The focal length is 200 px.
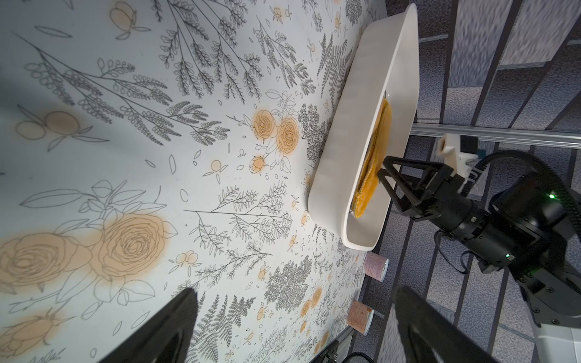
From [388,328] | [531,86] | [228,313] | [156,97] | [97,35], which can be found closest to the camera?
[97,35]

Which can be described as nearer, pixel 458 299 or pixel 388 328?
pixel 458 299

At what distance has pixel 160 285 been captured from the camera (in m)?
0.16

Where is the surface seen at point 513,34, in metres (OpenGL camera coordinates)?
(0.449, 0.280, -0.416)

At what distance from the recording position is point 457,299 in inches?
25.64

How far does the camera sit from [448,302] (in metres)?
0.66

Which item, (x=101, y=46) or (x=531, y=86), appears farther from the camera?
(x=531, y=86)

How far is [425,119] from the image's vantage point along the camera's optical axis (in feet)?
2.57

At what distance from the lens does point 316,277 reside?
1.308 feet

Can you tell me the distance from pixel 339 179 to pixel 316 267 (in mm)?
199

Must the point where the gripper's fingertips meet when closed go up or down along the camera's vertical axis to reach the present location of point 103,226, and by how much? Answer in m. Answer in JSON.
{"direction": "up", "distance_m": 0.024}

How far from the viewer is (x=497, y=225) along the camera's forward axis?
0.27m

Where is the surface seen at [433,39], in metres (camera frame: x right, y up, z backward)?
(0.329, 0.311, -0.479)

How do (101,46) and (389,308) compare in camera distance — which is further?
(389,308)

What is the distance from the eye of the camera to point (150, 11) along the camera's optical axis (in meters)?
0.12

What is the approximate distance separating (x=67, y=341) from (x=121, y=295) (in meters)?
0.03

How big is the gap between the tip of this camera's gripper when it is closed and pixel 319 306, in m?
0.40

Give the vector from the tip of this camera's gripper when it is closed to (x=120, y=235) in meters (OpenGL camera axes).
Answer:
(-0.111, 0.017, -0.036)

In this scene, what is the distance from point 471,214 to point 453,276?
543 mm

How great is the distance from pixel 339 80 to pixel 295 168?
0.501 feet

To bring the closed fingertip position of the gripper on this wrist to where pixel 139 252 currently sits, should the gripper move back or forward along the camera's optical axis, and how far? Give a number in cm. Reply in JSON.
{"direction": "forward", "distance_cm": 4.7}

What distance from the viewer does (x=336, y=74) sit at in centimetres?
30.2

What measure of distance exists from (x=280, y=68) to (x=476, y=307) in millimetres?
849

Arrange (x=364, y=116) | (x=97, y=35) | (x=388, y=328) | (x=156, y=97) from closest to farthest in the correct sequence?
(x=97, y=35)
(x=156, y=97)
(x=364, y=116)
(x=388, y=328)

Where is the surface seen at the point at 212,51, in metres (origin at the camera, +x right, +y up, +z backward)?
(-0.061, 0.091, -0.154)

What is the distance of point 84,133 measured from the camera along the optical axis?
0.11 metres

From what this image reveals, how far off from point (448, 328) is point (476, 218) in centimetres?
29.6
